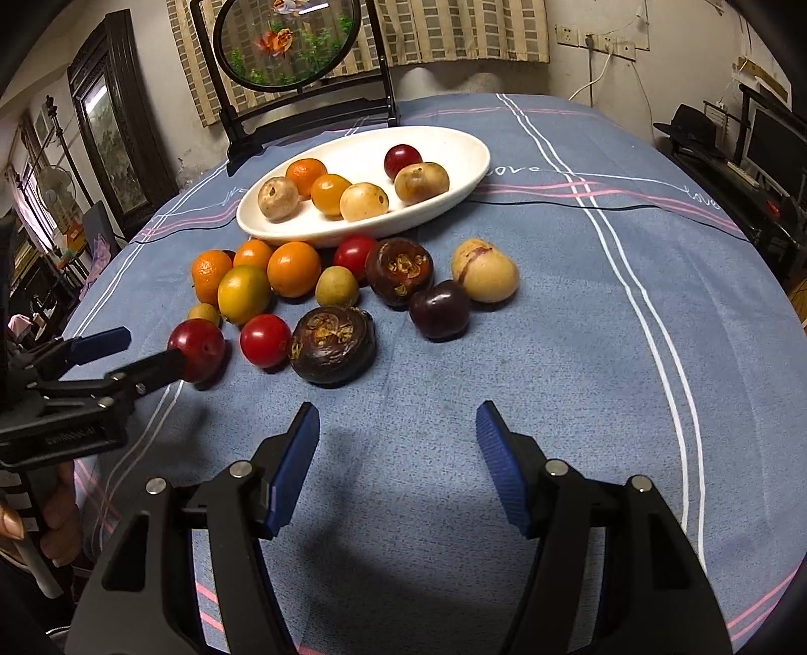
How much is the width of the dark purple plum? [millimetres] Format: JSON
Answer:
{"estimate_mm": 30}
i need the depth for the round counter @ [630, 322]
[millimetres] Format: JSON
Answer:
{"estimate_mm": 143}
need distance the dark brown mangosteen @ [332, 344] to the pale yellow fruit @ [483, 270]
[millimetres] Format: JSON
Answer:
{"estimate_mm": 84}
